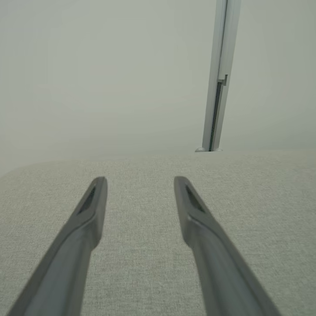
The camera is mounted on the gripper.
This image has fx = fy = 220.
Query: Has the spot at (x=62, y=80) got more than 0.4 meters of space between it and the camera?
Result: yes
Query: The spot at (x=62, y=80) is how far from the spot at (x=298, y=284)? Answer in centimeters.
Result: Estimated: 78.5 centimeters.
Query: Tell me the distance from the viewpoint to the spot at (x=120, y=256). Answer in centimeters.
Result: The spot at (x=120, y=256) sits about 24.7 centimeters away.
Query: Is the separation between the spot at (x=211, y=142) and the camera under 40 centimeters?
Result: no
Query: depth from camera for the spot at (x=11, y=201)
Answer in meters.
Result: Roughly 0.352 meters.
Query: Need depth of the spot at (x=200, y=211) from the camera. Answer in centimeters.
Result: It's 8.7 centimeters away.
